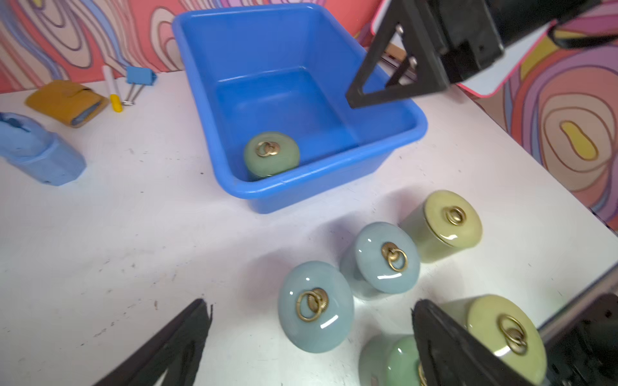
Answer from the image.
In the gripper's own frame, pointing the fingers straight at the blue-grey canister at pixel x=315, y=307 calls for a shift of 0.5 centimeters to the right and 10.2 centimeters down.
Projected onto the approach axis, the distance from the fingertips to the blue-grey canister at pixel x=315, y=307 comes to 7.6 centimeters.
